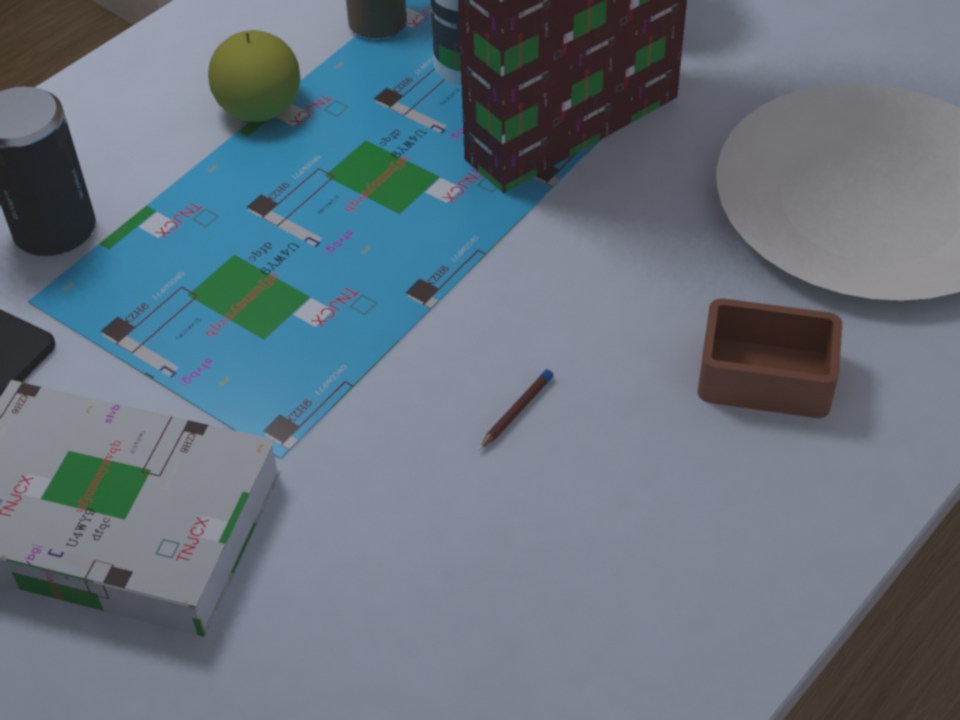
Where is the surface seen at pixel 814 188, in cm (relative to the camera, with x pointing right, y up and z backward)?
(26.7, 13.7, -121.2)

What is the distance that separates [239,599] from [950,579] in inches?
41.79

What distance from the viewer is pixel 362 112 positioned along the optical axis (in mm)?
1287

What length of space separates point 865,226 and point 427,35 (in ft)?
1.41

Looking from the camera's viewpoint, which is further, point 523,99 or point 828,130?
point 828,130

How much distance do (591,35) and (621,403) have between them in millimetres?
293

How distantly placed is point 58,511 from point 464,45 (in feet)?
1.50

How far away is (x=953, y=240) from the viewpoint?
1.17m

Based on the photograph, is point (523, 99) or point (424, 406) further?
point (523, 99)

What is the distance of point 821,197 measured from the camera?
1205 mm

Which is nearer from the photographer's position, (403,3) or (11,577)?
(11,577)

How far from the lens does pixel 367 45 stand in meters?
1.35

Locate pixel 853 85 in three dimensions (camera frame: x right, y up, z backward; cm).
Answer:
(31.2, 22.9, -126.9)

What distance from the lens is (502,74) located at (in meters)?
1.13

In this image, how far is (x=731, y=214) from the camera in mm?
1173

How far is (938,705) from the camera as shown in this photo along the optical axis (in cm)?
166.7

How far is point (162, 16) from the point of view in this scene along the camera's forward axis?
4.535 ft

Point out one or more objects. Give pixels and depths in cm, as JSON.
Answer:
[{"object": "plate", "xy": [850, 189], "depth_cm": 121.0}, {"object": "can", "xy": [41, 175], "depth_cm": 112.1}]
